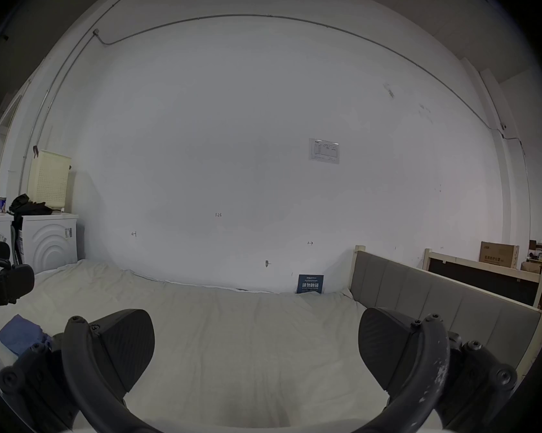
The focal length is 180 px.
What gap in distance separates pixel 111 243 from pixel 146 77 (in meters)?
1.503

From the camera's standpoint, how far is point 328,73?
121.7 cm

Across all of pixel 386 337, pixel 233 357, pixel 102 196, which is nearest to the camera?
pixel 386 337

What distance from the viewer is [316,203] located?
119.9cm

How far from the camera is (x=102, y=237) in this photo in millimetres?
1056

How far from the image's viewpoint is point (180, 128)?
3.684 ft

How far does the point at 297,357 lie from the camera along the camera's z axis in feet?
1.606

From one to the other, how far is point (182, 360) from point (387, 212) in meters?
1.517

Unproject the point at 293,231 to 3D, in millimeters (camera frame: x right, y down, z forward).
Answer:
(149, 96, 1183)

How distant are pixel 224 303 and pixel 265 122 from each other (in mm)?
1172

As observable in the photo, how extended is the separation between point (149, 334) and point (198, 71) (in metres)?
1.732

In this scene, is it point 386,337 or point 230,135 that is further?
point 230,135

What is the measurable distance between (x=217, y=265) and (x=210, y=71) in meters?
1.516

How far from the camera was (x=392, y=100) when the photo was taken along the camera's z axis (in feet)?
4.189

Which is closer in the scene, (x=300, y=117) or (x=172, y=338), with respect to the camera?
(x=172, y=338)

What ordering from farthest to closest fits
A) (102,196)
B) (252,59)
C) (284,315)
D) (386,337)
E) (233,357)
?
(252,59)
(102,196)
(284,315)
(233,357)
(386,337)

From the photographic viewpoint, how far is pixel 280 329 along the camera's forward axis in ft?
2.201

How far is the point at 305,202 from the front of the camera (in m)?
1.193

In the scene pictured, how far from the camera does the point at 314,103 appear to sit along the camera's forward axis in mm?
1207

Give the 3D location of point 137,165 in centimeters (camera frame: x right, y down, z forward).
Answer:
(-98.9, -38.8, 109.4)

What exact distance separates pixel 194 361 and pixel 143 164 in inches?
51.00

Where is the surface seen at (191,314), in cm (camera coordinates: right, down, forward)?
(-35.0, 43.6, 68.4)

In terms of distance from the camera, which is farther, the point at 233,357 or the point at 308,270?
the point at 308,270
